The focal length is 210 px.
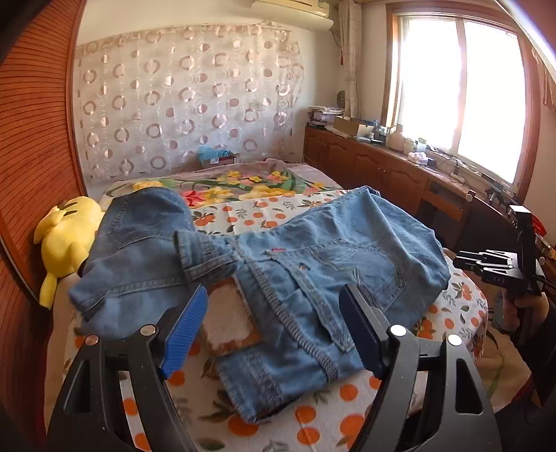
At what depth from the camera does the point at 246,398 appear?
137 mm

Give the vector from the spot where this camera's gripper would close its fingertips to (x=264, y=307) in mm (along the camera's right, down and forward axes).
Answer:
(-8, 36, 67)

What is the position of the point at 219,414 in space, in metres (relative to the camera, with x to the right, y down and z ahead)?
(-0.048, 0.163, 0.137)

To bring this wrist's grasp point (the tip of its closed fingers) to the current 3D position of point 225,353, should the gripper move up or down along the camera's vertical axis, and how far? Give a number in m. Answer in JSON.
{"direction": "down", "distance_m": 0.073}

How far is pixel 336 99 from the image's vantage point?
80.52 inches

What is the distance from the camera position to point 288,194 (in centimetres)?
110.6

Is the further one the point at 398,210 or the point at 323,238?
the point at 398,210

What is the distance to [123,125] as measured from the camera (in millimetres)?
1370

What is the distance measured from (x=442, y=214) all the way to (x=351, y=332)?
1697mm

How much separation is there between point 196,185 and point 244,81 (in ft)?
4.113

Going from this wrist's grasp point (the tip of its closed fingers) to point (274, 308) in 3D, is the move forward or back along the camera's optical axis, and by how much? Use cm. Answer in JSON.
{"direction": "forward", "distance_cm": 6.7}

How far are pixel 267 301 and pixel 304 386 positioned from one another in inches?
3.54

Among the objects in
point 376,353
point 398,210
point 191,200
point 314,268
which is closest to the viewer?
point 376,353

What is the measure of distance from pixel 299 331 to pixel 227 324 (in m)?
0.069

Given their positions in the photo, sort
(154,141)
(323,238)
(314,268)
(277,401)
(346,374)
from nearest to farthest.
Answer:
(277,401)
(346,374)
(314,268)
(323,238)
(154,141)

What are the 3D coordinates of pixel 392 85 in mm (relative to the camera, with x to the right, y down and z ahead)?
(1097, -1362, 1384)

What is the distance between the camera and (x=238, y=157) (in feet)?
6.627

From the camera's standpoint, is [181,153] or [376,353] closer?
[376,353]

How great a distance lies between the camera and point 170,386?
15.1cm

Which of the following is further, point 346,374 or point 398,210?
point 398,210

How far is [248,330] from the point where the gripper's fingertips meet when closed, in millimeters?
81

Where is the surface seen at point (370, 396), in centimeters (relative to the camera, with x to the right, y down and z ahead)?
(10.0, 16.7, 15.4)

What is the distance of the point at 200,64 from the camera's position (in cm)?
136.8

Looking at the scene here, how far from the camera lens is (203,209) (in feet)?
1.375

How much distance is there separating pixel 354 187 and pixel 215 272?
68.51 inches

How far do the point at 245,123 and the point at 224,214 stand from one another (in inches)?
70.37

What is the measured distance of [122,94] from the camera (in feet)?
3.950
